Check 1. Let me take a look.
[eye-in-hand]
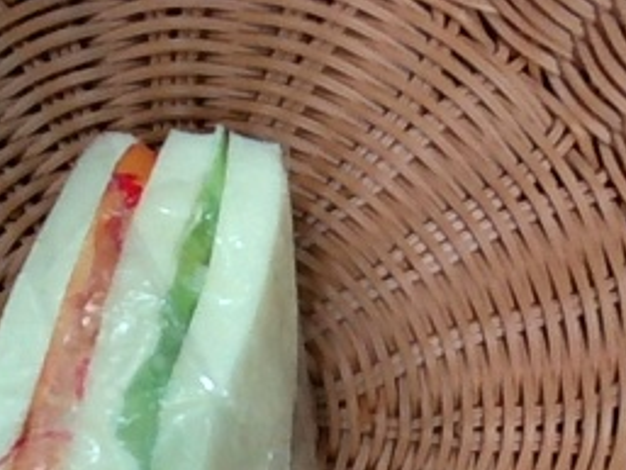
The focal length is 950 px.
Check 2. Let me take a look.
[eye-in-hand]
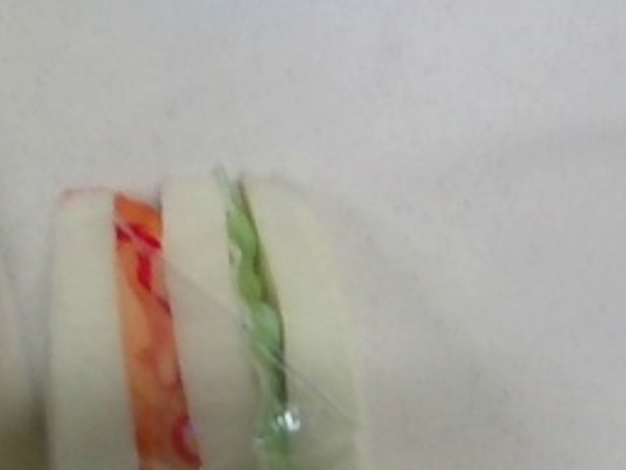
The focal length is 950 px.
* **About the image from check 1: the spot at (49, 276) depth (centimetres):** 17.2
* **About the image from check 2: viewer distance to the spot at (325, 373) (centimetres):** 15.5
